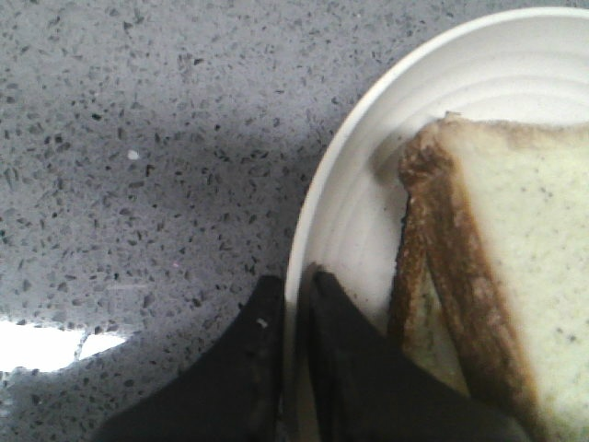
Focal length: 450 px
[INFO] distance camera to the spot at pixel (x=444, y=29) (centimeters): 15.8
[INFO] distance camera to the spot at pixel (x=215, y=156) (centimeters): 13.5
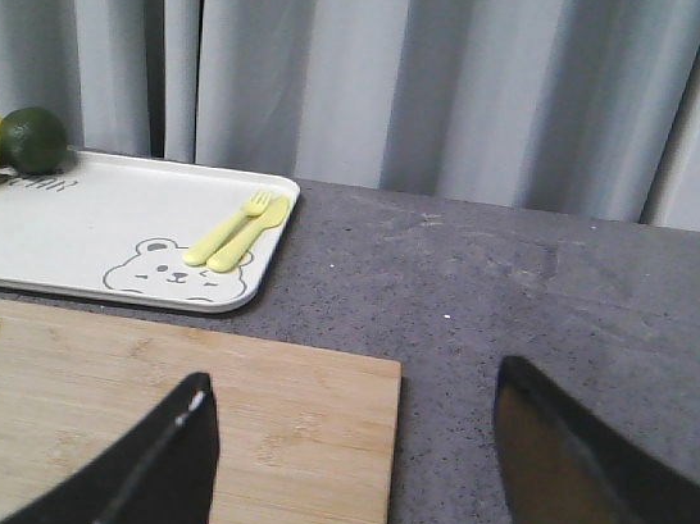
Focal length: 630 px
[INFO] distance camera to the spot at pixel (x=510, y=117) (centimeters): 71.0
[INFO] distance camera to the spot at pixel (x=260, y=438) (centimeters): 36.3
